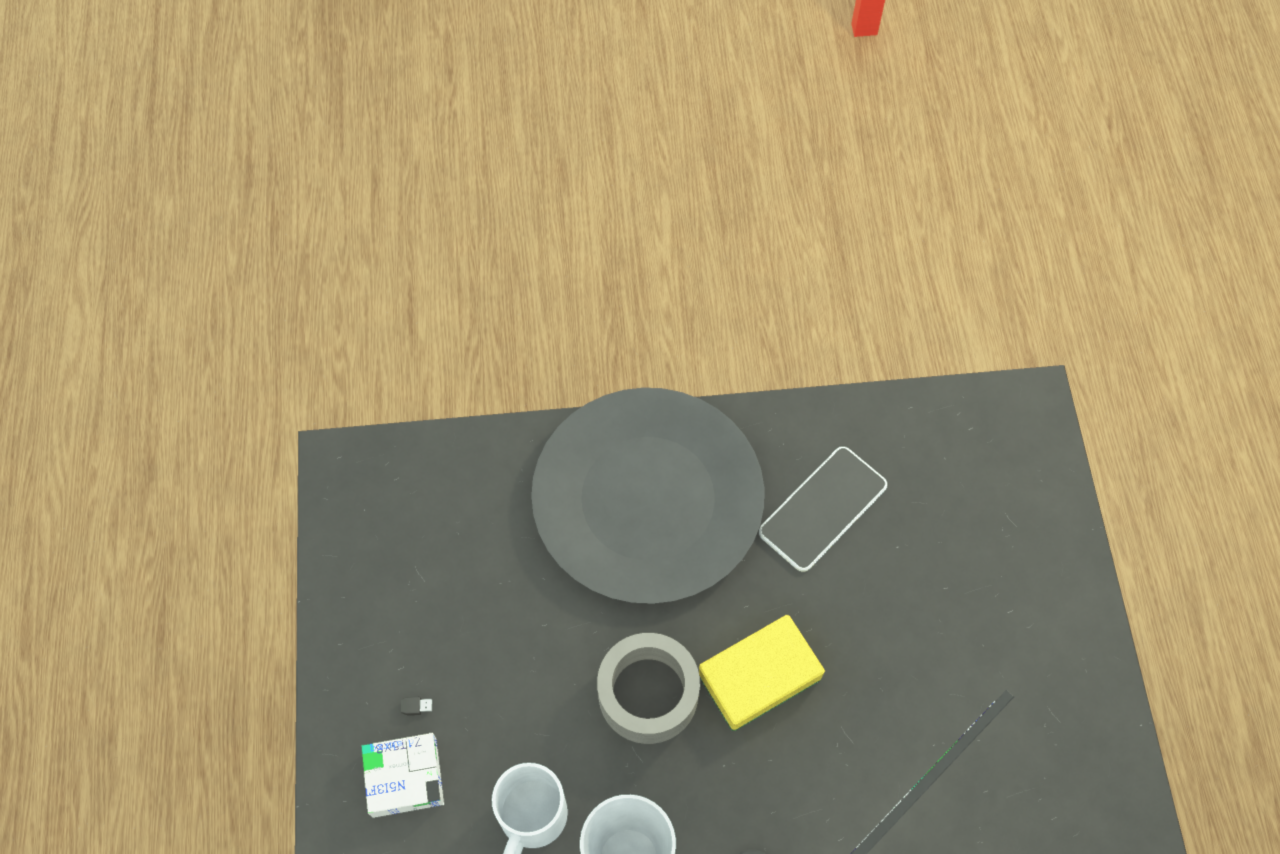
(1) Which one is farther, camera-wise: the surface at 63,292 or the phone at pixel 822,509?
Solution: surface at 63,292
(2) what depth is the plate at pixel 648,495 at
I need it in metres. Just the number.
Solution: 1.60
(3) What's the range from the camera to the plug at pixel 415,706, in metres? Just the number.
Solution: 1.49
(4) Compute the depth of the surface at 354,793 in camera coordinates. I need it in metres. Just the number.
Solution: 1.46
